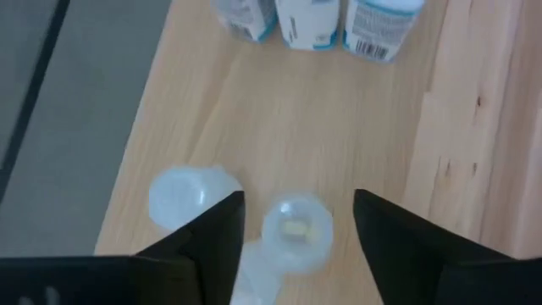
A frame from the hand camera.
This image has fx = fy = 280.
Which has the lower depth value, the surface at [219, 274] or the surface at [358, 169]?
The surface at [219, 274].
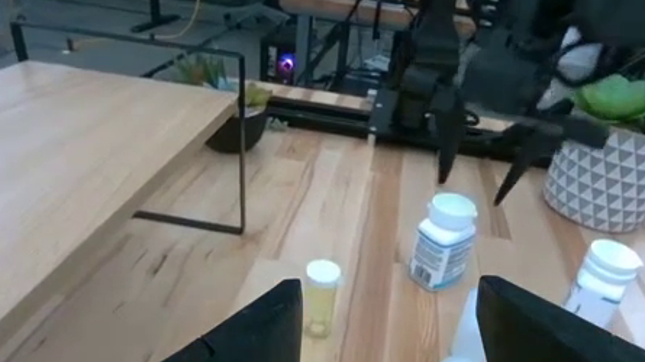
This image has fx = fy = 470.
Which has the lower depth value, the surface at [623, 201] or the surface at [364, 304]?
The surface at [364, 304].
